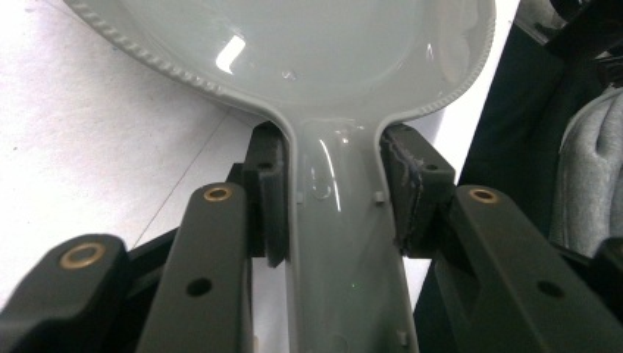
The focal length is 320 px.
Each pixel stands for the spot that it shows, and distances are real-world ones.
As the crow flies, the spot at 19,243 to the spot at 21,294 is 6.6 centimeters.
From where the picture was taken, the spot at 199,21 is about 11.4 centimeters away.
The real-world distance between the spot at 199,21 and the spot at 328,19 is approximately 5.5 centimeters.
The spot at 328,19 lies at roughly 13.7 centimeters from the camera.
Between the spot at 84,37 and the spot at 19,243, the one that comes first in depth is the spot at 19,243.
